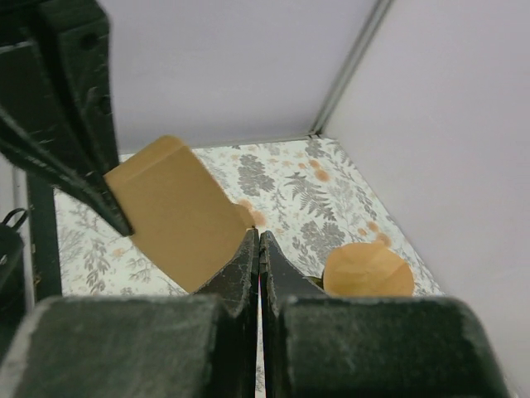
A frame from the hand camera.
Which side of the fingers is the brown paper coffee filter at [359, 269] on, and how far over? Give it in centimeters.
Right 12.7 cm
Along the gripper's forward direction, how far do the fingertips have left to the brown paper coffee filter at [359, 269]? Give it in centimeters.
11.2 cm
